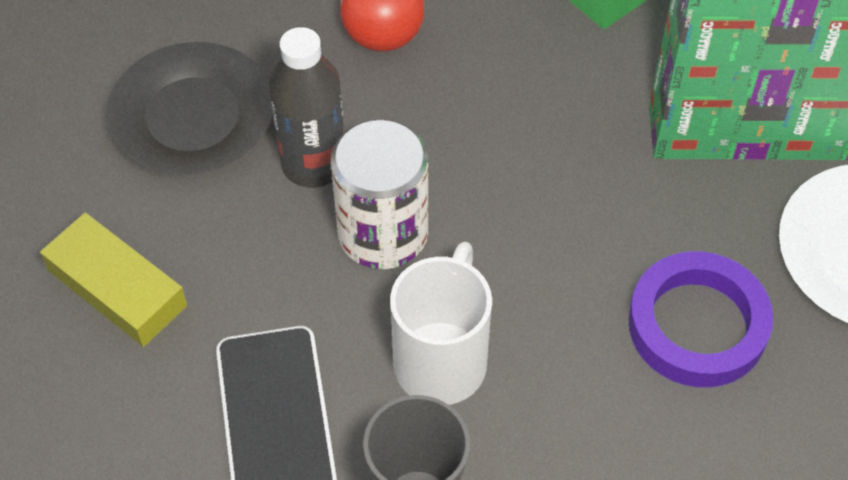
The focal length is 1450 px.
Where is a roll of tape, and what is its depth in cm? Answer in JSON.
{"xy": [720, 280], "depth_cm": 115.0}
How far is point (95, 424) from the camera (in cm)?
110.0
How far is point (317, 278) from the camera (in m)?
1.169
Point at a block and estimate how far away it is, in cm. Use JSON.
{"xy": [114, 279], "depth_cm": 113.5}
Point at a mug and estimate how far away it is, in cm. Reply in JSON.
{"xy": [441, 315], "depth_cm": 113.1}
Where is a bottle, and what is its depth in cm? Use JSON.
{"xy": [306, 109], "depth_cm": 112.7}
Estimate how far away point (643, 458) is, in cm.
108.4
